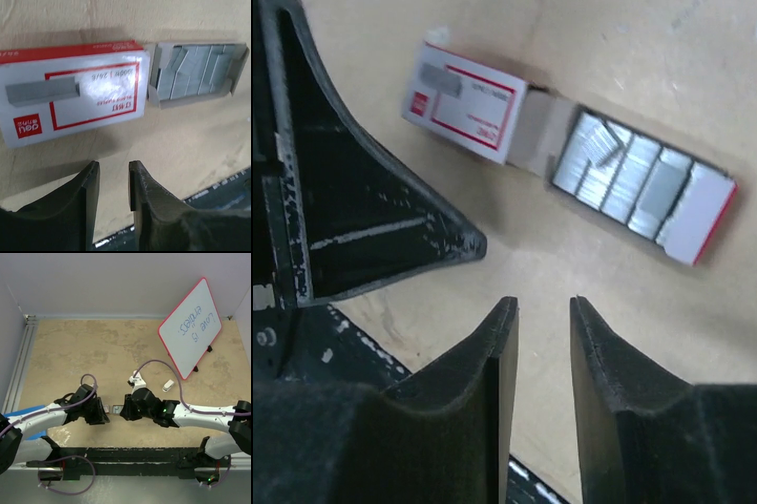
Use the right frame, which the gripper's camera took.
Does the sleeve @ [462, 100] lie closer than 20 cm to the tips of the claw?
yes

